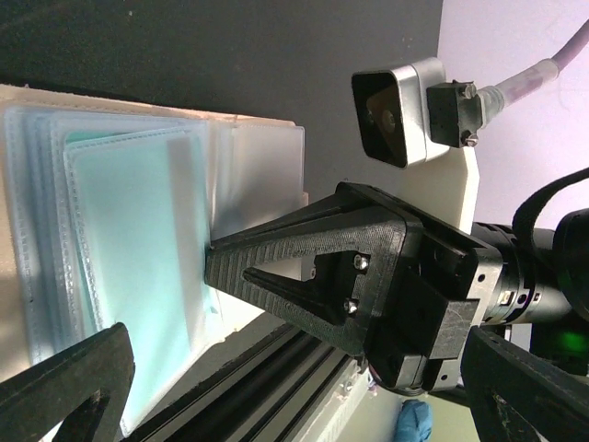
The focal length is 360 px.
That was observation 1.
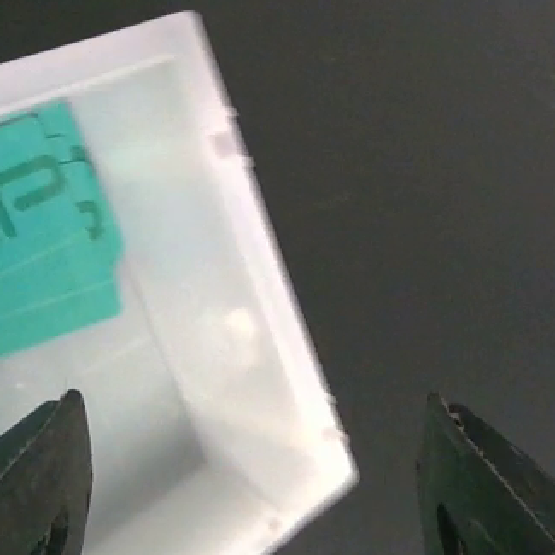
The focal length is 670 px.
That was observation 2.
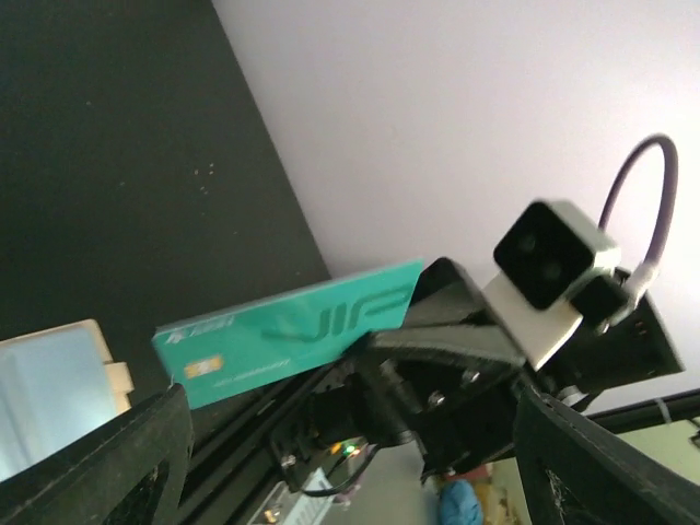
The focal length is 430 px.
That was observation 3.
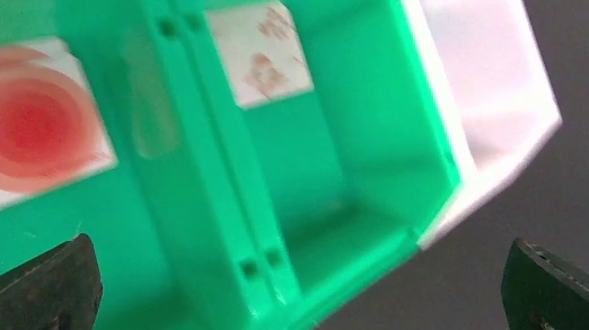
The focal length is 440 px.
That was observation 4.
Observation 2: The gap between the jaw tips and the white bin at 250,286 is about 3.4 in.
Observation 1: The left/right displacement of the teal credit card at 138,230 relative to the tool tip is 2.0 in left.
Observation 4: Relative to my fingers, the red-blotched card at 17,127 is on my left.
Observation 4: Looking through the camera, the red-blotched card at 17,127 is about 7.2 in away.
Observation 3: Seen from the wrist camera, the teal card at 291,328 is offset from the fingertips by 0.8 in left.
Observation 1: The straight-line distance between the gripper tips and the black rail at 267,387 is 6.1 in.
